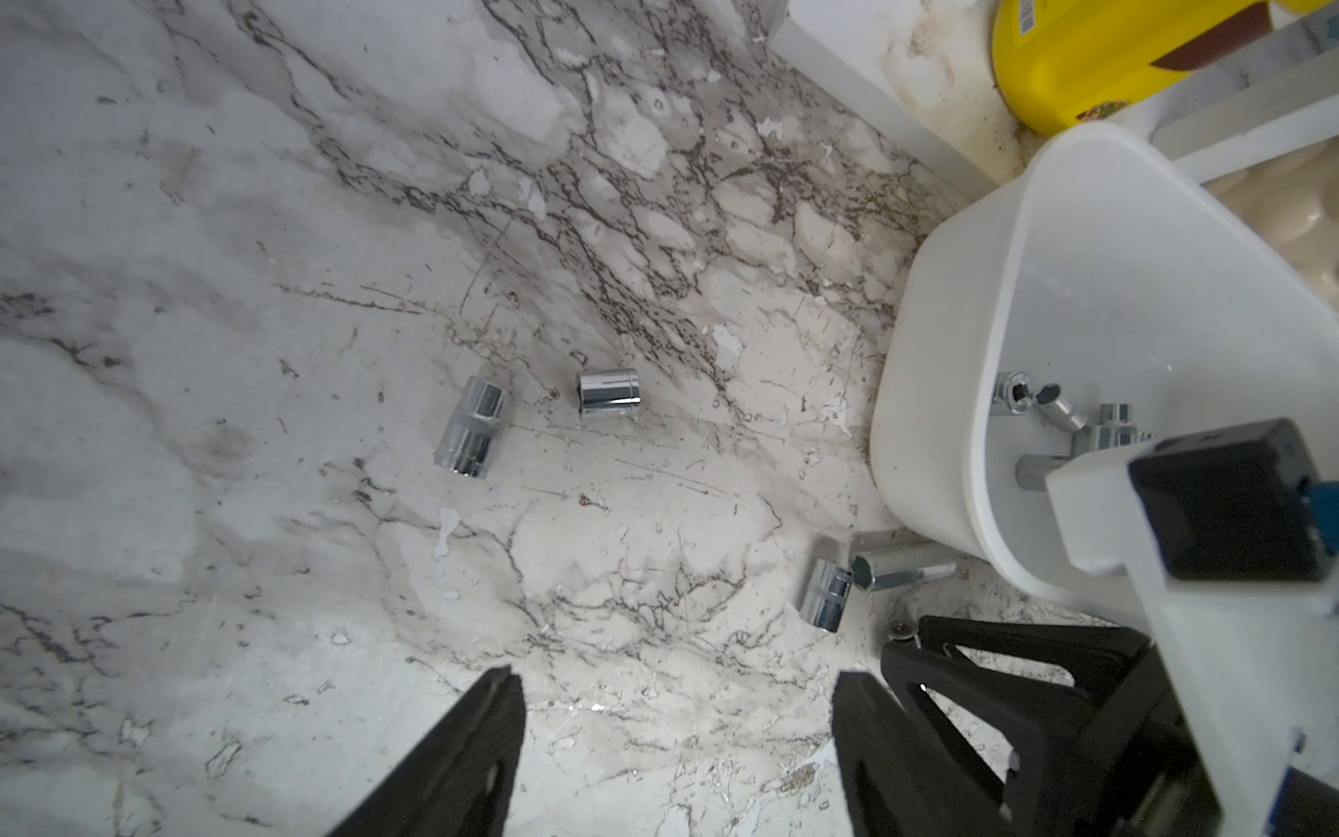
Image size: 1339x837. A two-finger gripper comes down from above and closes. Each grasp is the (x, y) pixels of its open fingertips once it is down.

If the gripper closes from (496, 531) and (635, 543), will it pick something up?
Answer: No

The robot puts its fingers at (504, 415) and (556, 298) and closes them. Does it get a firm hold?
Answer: No

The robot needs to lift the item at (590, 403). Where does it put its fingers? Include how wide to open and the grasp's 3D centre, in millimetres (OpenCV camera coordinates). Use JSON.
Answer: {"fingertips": [[601, 340], [607, 446]], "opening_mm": 37, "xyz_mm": [-26, -11, 174]}

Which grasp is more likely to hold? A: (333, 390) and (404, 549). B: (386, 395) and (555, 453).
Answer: B

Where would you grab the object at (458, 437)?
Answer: [[417, 406], [529, 444]]

